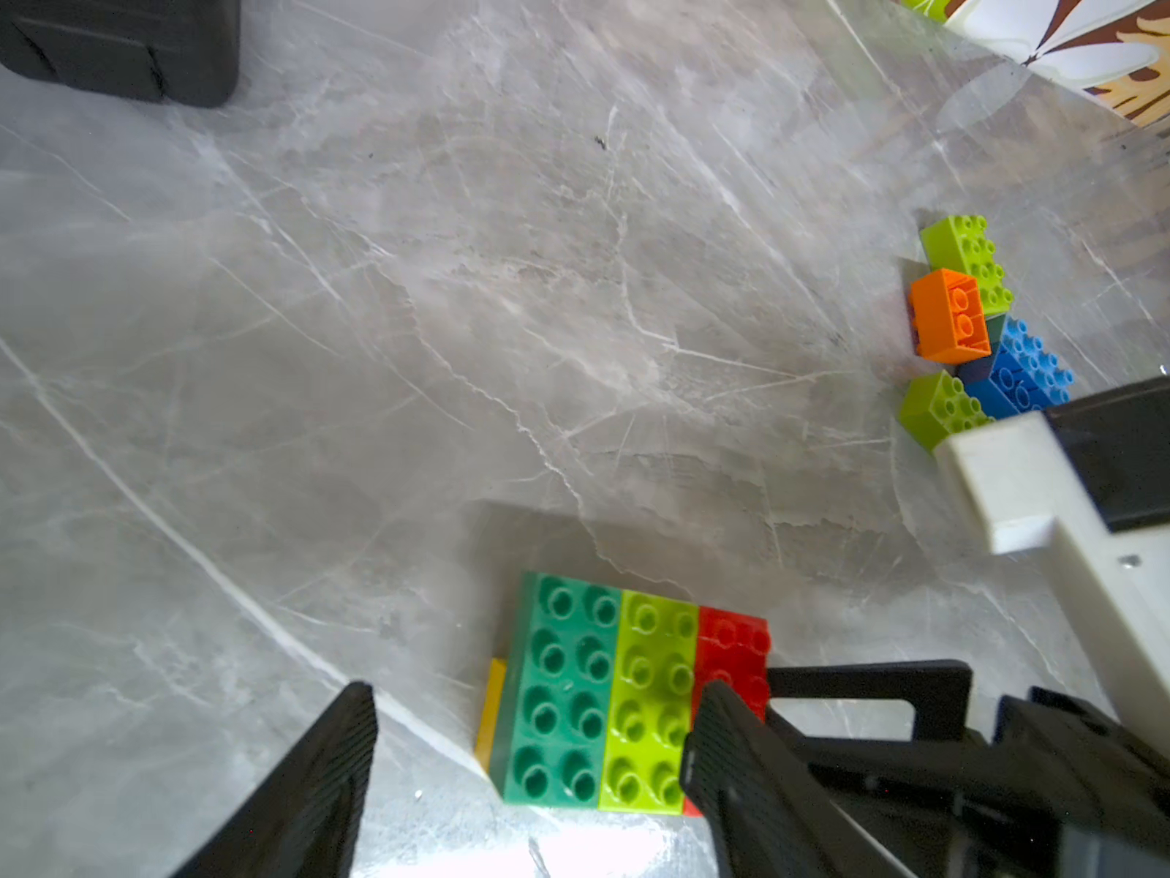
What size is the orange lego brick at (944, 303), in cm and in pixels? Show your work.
Actual span ≈ 5.4 cm
Endpoints: (938, 270), (956, 363)
Span in the image = √((956 - 938)² + (363 - 270)²) = 95 px
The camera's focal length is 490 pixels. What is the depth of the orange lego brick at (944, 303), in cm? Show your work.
Distance = focal length × actual span / span in the image = 490 × 5.4 / 95 = 27.9 cm
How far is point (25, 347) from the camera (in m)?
0.160
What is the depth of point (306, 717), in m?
0.166
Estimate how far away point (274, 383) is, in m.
0.182
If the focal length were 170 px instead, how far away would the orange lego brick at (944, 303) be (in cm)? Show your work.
Distance = focal length × actual span / span in the image = 170 × 5.4 / 95 = 9.7 cm
